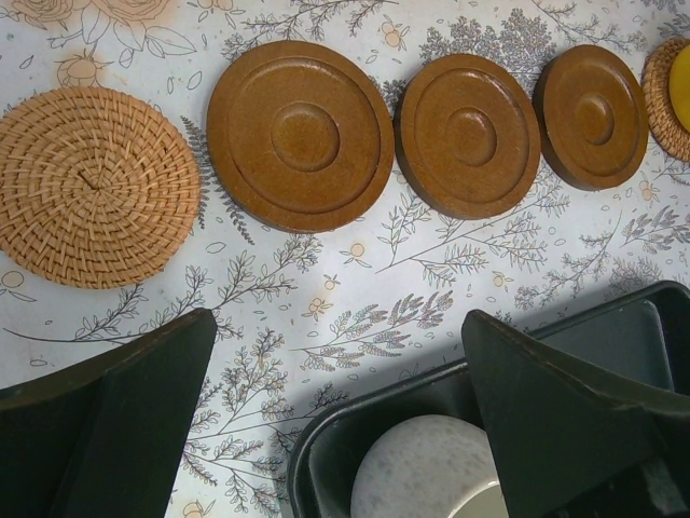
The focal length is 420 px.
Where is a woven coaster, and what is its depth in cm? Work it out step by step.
Pixel: (99, 173)
Opposite edges: (100, 87), (100, 287)
Span in pixels = 287 − 87 = 200 px
True span ≈ 9.8 cm
Distance = focal length × true span ÷ span in pixels = 420 × 9.8 ÷ 200 = 20.6 cm
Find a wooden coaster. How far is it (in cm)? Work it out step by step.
Pixel: (300, 130)
Opposite edges: (300, 42), (300, 231)
Span in pixels = 231 − 42 = 189 px
True span ≈ 10.8 cm
Distance = focal length × true span ÷ span in pixels = 420 × 10.8 ÷ 189 = 24.0 cm
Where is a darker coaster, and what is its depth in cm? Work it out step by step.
Pixel: (466, 121)
Opposite edges: (463, 54), (472, 219)
Span in pixels = √((472 − 463)² + (219 − 54)²) = 165 px
True span ≈ 10.9 cm
Distance = focal length × true span ÷ span in pixels = 420 × 10.9 ÷ 165 = 27.7 cm
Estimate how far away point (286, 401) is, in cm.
24.0
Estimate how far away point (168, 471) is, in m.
0.11
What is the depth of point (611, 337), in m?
0.33
